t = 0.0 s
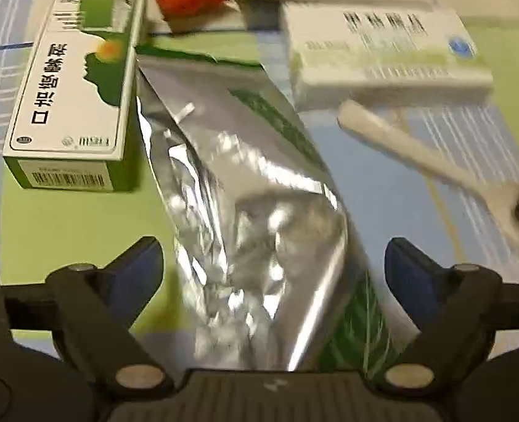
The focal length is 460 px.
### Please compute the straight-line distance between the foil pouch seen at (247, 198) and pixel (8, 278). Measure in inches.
about 4.8 inches

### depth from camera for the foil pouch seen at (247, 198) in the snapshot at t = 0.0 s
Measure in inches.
about 5.4 inches

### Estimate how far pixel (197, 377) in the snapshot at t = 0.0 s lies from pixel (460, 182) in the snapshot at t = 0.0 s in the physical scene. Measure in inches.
about 8.1 inches

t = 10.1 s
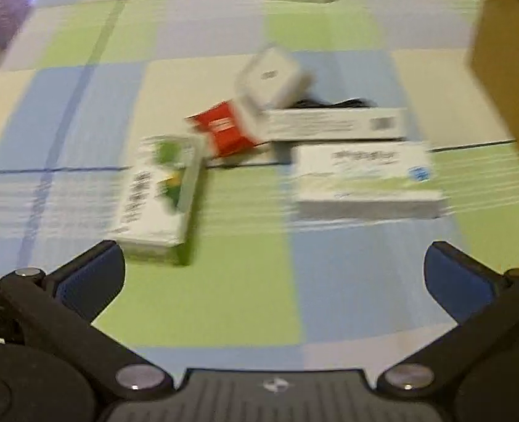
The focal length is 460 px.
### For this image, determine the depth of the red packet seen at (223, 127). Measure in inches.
about 15.9 inches

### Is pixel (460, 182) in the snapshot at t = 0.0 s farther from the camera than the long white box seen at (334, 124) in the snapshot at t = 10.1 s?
no

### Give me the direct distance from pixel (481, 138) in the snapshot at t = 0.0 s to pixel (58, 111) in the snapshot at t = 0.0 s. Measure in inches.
about 9.0 inches

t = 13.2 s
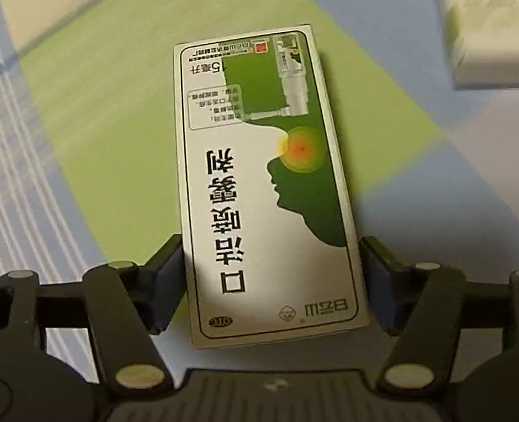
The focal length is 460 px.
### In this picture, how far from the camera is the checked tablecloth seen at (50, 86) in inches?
about 8.4 inches

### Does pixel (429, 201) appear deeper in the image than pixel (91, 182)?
no

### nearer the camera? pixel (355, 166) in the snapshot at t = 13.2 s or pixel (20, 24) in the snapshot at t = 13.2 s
pixel (355, 166) in the snapshot at t = 13.2 s

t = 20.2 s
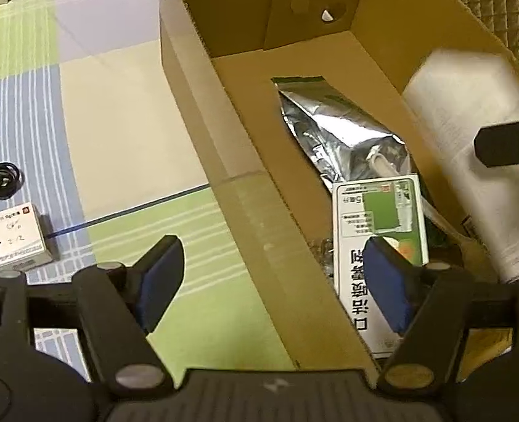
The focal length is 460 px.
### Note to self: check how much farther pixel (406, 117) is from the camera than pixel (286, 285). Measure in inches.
about 6.7 inches

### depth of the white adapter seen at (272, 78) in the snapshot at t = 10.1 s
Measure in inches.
about 16.6 inches

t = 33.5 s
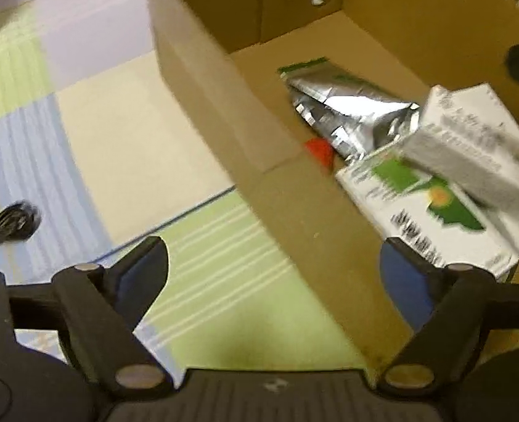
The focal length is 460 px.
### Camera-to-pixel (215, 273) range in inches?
about 12.1 inches

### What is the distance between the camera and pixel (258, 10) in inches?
about 14.9 inches

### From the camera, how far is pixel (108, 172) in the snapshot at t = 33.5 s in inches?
about 13.4 inches

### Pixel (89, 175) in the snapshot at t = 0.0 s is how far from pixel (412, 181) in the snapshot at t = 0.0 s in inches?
about 6.2 inches

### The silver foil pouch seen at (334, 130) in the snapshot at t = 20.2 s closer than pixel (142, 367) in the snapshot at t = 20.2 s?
no

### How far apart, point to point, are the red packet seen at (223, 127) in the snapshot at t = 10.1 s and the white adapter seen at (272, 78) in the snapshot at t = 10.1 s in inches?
about 2.7 inches

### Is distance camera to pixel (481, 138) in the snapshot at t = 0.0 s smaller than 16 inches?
yes

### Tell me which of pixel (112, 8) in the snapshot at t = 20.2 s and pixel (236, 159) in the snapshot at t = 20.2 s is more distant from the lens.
pixel (112, 8) in the snapshot at t = 20.2 s

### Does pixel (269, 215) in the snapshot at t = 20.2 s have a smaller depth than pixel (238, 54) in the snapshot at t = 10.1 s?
yes

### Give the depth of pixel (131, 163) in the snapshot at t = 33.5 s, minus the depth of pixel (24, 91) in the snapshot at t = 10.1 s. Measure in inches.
-5.0 inches

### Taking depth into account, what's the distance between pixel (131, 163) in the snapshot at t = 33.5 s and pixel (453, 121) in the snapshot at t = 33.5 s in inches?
about 9.3 inches

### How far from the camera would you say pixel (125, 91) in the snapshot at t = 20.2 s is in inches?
about 15.1 inches

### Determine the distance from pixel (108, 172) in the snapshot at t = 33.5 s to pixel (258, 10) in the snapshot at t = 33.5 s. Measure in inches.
about 7.5 inches

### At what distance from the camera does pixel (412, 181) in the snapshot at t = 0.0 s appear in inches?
about 9.0 inches

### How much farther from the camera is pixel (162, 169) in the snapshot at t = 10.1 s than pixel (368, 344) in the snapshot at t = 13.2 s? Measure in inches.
7.8 inches

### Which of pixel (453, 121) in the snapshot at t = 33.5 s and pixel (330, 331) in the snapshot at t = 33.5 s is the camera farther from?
pixel (330, 331) in the snapshot at t = 33.5 s

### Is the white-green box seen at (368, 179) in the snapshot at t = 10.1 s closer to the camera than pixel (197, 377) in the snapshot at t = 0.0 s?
no

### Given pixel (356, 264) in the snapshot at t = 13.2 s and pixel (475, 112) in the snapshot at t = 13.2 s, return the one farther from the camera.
pixel (475, 112) in the snapshot at t = 13.2 s

